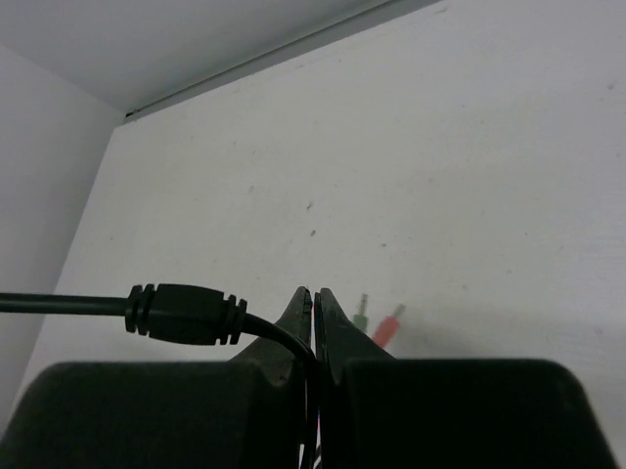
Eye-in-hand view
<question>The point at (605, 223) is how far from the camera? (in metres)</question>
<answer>0.196 m.</answer>
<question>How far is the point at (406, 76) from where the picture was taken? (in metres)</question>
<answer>0.315 m.</answer>
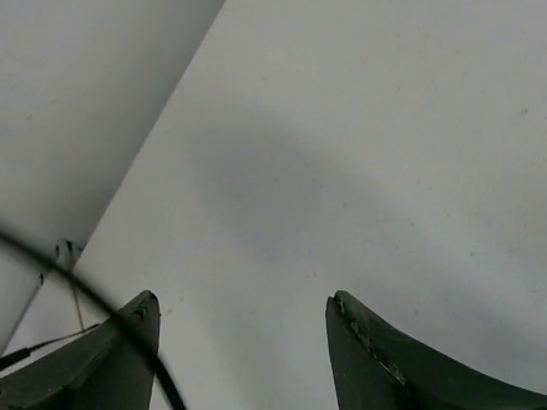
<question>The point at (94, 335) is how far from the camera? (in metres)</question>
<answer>0.103 m.</answer>
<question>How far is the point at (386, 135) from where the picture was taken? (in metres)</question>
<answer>0.355 m.</answer>
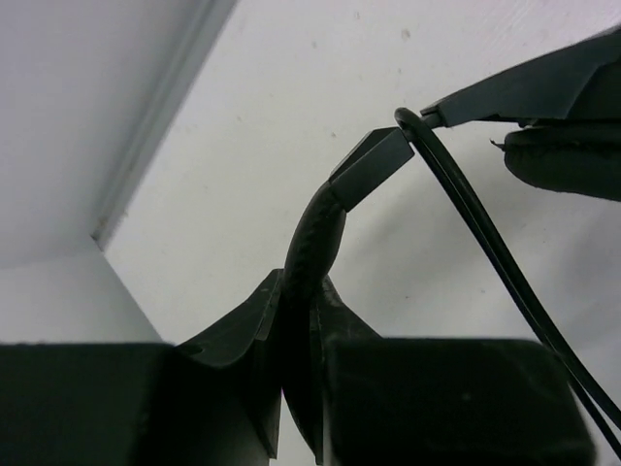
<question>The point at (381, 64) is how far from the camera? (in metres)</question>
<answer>0.307 m.</answer>
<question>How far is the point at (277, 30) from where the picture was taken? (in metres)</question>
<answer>0.349 m.</answer>
